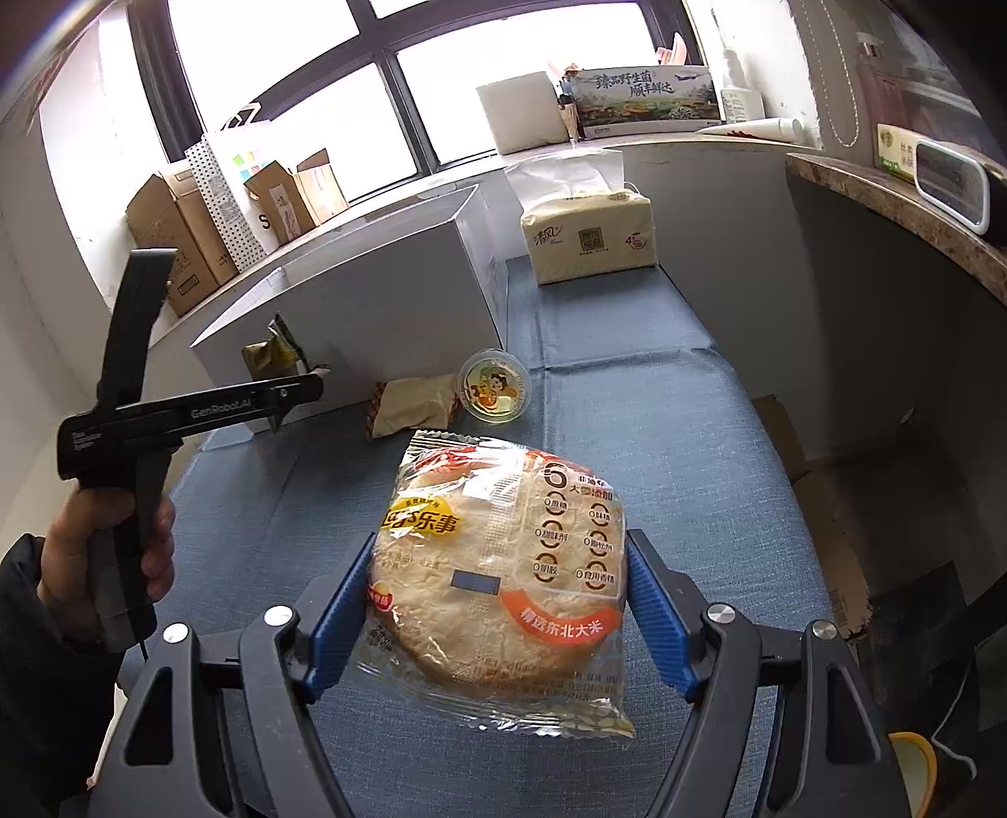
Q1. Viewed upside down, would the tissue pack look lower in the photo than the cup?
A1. yes

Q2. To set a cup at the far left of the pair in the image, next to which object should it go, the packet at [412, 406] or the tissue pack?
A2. the packet

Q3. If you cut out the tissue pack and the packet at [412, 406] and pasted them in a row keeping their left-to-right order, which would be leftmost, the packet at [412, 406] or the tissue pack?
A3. the packet

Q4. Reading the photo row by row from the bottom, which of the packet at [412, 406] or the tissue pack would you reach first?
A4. the packet

